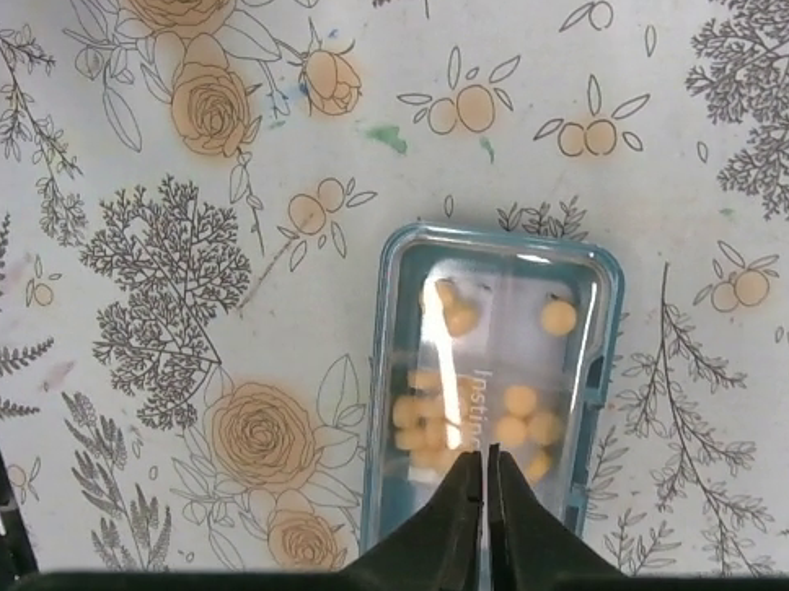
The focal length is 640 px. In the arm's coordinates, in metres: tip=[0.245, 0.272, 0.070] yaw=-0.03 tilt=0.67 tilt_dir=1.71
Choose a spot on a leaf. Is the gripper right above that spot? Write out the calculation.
Leaf: at (119, 114)
Going straight down, the gripper lands at: (508, 413)
Error right in the image ~ -0.124 m
Error up in the image ~ 0.090 m
Image right, in the arm's axes = (cos(yaw), sin(yaw)) = (cos(-0.03), sin(-0.03)) = (1.000, -0.030)
Image up, in the arm's axes = (-sin(yaw), cos(yaw)) = (0.030, 1.000)
Move = error right * image right + error up * image up = -0.124 * (1.000, -0.030) + 0.090 * (0.030, 1.000) = (-0.121, 0.094) m
New position = tip + move = (0.245, 0.272) + (-0.121, 0.094) = (0.124, 0.366) m
Distance to move = sqrt((-0.121)**2 + 0.094**2) = 0.153 m
Lined up (within 0.02 m)? 0.153 >= 0.02, so no
